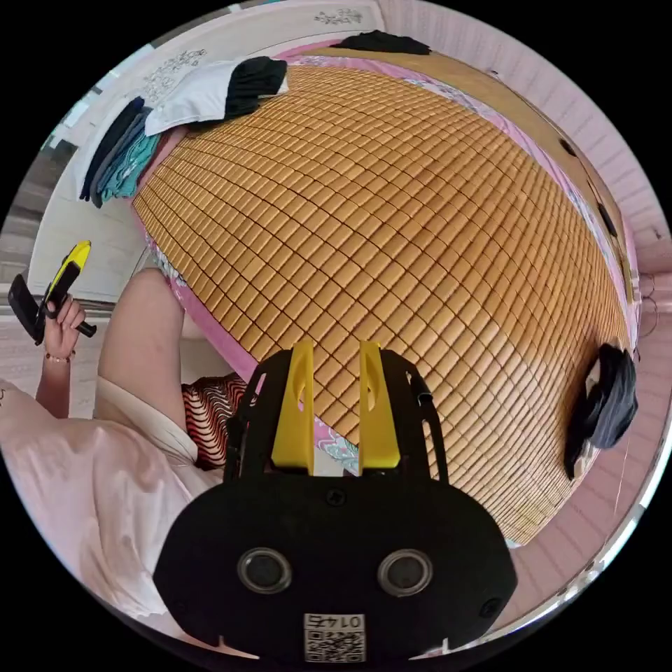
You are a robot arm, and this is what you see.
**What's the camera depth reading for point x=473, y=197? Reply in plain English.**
By my estimate, point x=473, y=197 is 22.1 centimetres from the camera.

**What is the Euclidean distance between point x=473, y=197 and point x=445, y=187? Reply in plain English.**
From point x=473, y=197 to point x=445, y=187 it is 5.3 centimetres.

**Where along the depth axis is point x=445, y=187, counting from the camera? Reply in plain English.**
Along the camera's viewing axis, point x=445, y=187 is 22.5 centimetres out.

